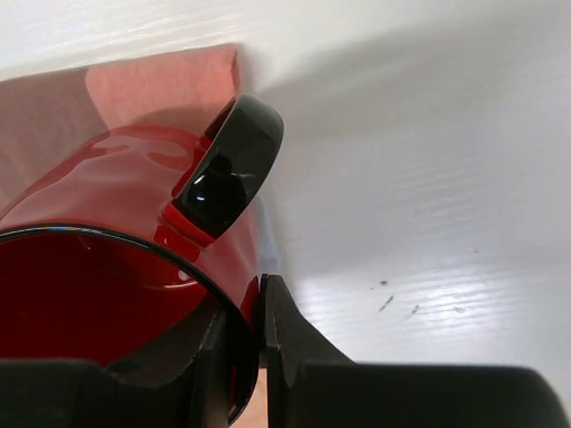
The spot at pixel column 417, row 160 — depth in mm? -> 200 mm
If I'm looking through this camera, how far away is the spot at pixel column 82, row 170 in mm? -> 130 mm
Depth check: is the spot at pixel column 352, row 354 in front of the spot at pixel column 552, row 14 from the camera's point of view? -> no
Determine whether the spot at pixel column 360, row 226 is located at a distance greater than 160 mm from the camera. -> yes
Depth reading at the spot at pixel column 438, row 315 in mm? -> 222 mm
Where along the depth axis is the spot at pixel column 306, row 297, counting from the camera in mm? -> 223 mm
